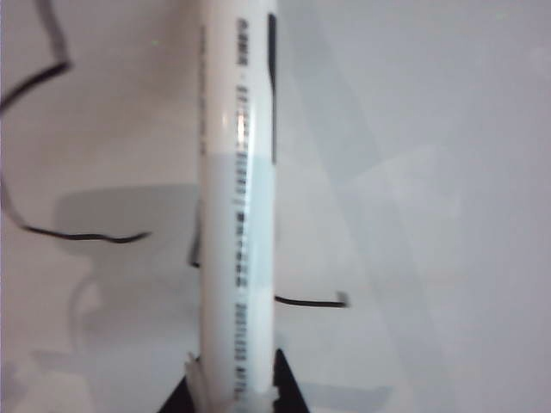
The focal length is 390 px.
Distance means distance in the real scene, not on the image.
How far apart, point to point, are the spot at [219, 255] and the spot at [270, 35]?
roughly 4.3 centimetres
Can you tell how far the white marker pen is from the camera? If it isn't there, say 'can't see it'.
roughly 7.3 centimetres
